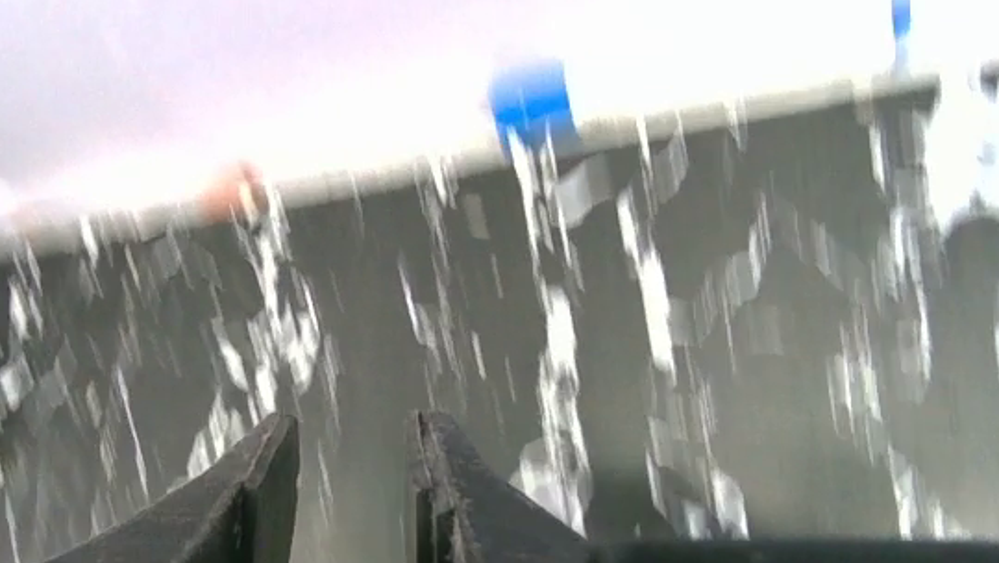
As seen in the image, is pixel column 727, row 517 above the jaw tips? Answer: No.
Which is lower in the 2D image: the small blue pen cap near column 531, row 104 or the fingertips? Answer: In the 2D image, the fingertips appear lower than the small blue pen cap near column 531, row 104.
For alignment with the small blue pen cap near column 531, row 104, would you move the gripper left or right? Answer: Right for the small blue pen cap near column 531, row 104.
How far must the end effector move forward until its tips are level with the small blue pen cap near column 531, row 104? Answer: Estimated 17.6 cm.
